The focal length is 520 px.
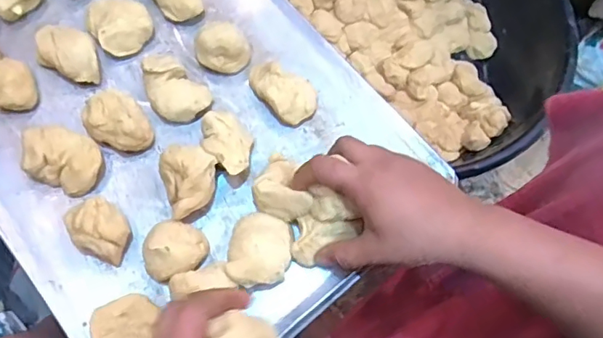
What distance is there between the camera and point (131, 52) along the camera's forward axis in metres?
0.48

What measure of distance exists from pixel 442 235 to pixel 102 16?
1.157ft

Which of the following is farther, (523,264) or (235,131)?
(235,131)

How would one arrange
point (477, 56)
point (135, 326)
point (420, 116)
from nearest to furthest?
point (135, 326), point (420, 116), point (477, 56)

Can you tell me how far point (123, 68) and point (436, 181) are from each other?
0.999ft

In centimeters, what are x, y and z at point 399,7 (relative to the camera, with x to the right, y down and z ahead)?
(18.7, -30.6, 98.0)

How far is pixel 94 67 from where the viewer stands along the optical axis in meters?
0.46

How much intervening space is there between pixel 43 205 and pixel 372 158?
27.5 centimetres

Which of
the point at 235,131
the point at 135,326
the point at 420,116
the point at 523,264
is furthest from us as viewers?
the point at 420,116

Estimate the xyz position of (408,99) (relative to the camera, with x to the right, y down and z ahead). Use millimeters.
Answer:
(186, -120, 898)

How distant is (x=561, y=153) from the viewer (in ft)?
1.88

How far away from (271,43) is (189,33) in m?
0.08

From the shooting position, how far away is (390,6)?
3.157ft

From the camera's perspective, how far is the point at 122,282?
419mm

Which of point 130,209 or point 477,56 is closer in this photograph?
point 130,209

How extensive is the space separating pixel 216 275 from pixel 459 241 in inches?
7.05

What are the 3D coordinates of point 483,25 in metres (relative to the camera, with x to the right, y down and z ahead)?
(0.359, -0.283, 1.018)

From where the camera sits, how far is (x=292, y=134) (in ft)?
1.55

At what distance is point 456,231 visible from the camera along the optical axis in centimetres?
35.1

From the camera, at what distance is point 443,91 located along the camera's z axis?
950 millimetres

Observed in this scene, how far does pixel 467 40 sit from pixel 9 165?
0.82 meters

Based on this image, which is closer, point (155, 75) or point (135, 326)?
point (135, 326)

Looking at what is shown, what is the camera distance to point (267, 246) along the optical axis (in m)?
0.41
